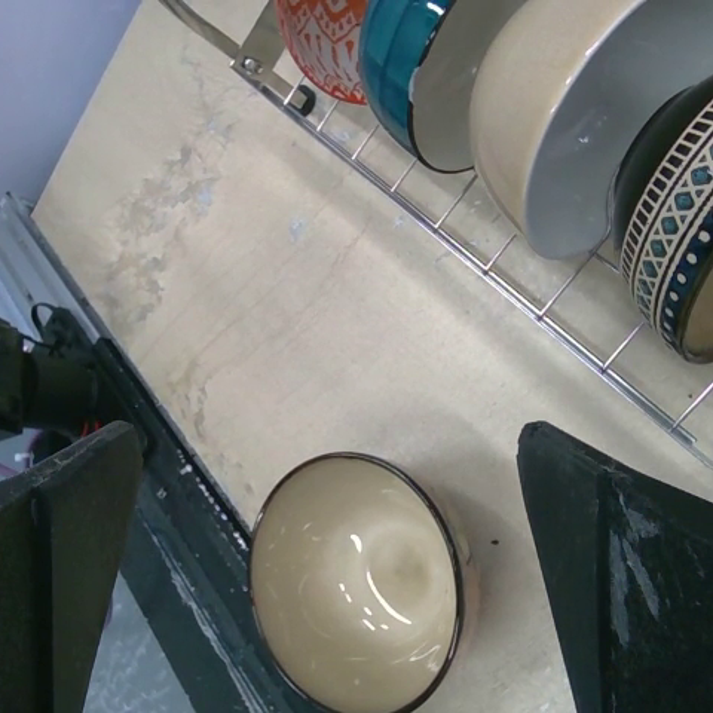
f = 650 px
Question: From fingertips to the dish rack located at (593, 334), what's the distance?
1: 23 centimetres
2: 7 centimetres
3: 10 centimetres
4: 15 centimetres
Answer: 1

